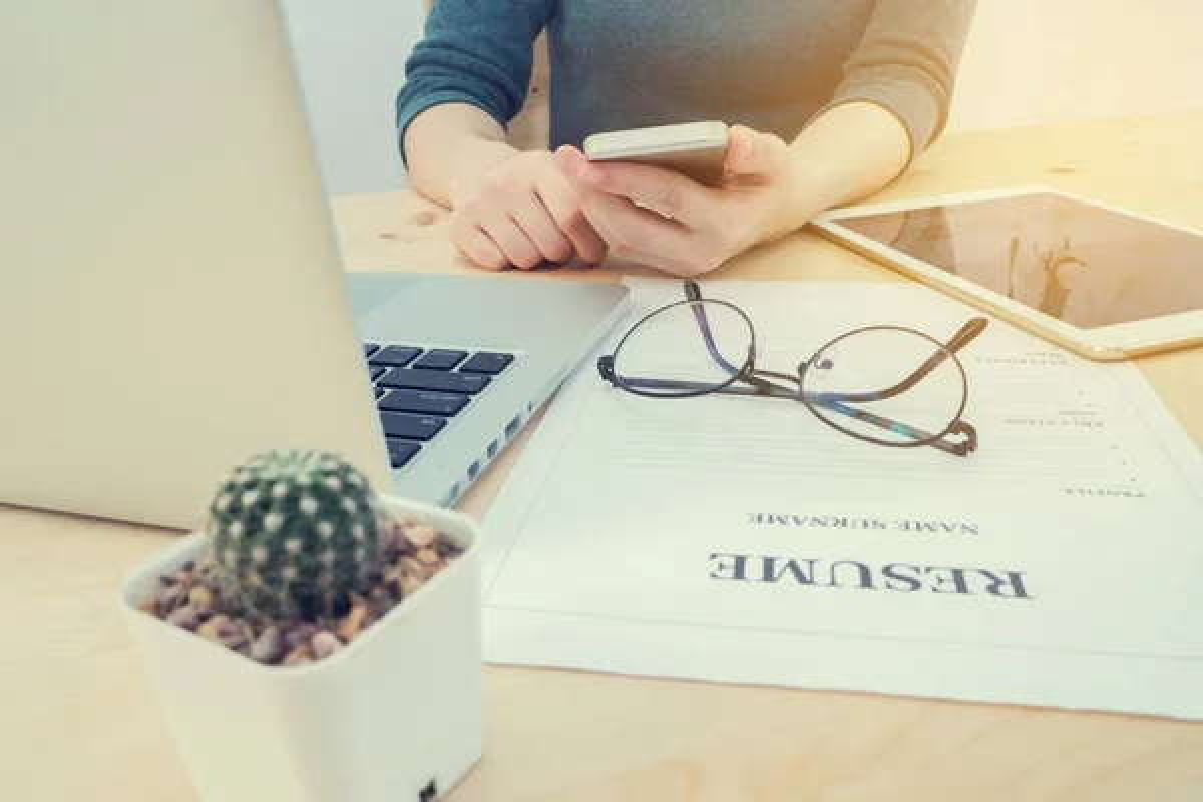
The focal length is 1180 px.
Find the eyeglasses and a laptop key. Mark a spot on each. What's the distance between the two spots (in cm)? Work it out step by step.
Eyeglasses: at (827, 381), depth: about 41.2 cm
Laptop key: at (434, 381), depth: about 38.2 cm
Difference across the image: about 13.3 cm
Depth difference = 41.2 - 38.2 = 3.0 cm
Distance = sqrt(difference across the image^2 + depth difference^2) = sqrt(13.3^2 + 3.0^2) = 13.6 cm
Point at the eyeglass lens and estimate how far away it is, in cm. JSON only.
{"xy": [885, 385], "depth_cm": 40.9}
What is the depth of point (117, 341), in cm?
30.8
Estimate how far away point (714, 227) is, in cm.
49.0
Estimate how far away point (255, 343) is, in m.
0.295
